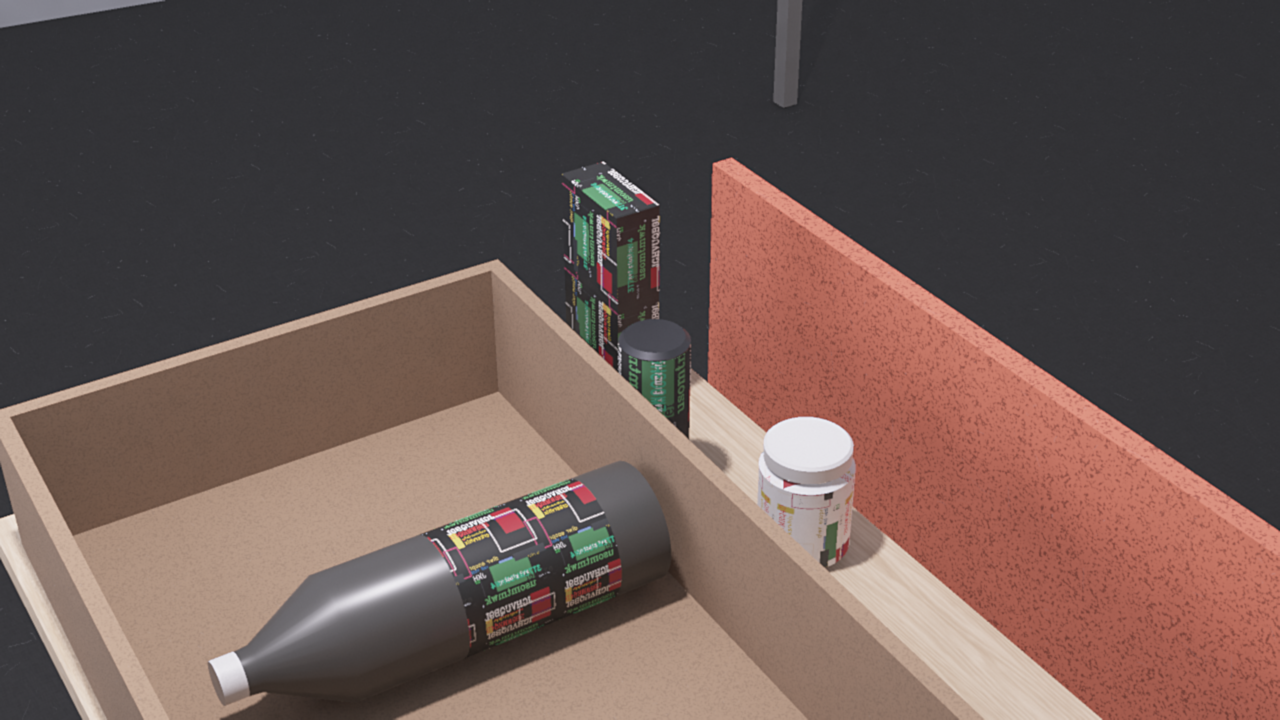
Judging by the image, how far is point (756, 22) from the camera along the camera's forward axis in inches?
146.74

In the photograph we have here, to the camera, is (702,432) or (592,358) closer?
(592,358)

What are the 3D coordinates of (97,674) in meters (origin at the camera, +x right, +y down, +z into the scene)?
(-0.345, 0.200, 1.109)

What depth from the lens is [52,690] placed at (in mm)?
2083

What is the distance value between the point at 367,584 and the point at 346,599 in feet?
0.057

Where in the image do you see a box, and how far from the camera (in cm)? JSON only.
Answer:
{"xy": [608, 256], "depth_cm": 133.4}

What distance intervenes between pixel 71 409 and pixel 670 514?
43.1 centimetres

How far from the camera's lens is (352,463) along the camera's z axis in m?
1.361

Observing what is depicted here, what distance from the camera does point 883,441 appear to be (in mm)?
1450

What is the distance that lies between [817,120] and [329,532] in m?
2.203

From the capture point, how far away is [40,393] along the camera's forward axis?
259.4 centimetres

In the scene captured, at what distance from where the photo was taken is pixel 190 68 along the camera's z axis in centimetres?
354.3

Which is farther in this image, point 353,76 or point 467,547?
point 353,76

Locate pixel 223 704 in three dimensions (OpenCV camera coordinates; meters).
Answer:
(-0.263, 0.217, 1.101)

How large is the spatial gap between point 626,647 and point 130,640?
1.116ft

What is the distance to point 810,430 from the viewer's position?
1240 mm

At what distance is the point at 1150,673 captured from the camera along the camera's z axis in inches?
49.08

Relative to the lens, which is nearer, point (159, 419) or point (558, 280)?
point (159, 419)

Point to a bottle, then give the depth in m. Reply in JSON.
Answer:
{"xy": [455, 591], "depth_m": 1.127}
